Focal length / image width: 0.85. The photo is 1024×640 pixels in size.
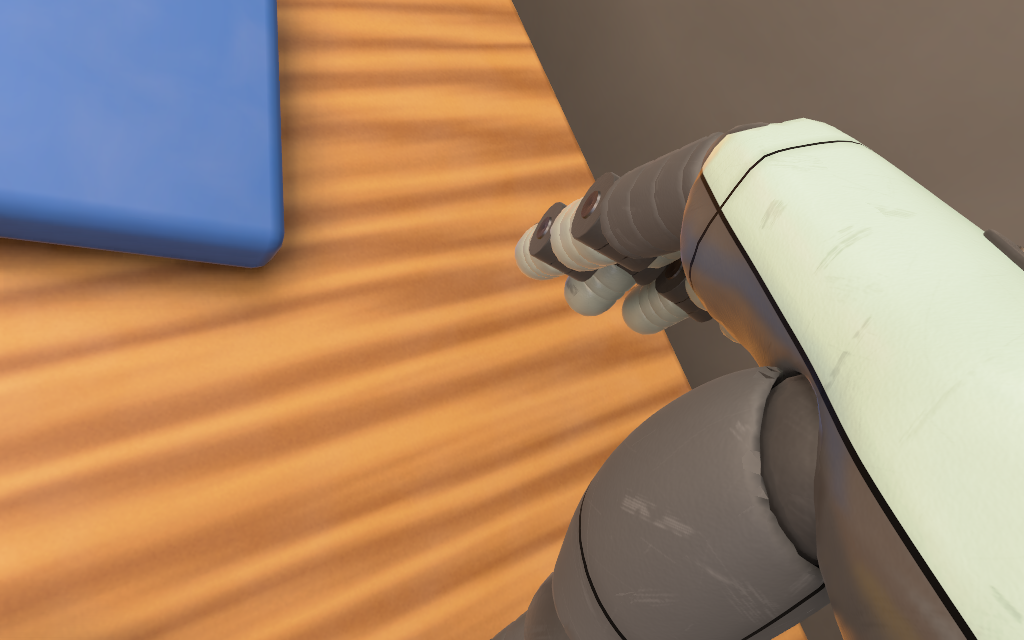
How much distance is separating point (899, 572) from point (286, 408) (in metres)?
0.374

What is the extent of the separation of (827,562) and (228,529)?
0.345 metres

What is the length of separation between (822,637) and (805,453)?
1357 millimetres

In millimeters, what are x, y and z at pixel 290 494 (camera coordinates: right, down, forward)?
(-103, 81, 407)

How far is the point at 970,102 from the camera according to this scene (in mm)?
973

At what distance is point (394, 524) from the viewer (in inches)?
16.90

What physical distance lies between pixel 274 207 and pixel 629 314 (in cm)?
24.1

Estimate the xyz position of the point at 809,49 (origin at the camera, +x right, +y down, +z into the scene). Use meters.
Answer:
(0.374, -0.340, 1.101)

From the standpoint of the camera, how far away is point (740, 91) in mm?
1189

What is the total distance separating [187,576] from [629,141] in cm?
110.5

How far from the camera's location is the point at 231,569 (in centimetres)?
38.1

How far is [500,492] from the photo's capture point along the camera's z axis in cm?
46.8

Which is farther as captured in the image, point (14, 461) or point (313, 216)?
point (313, 216)

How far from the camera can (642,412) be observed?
54.5cm

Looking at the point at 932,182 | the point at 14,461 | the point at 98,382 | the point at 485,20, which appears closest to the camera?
the point at 14,461

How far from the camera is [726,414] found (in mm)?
99

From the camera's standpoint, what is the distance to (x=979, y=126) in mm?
972

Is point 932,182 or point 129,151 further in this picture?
point 932,182

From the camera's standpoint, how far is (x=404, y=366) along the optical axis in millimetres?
464

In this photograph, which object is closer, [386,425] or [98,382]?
[98,382]

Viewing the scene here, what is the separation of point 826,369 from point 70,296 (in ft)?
1.218

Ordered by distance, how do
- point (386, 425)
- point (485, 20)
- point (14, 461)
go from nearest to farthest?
point (14, 461) < point (386, 425) < point (485, 20)

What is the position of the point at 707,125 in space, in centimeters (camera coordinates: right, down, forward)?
(27.7, -27.6, 124.1)
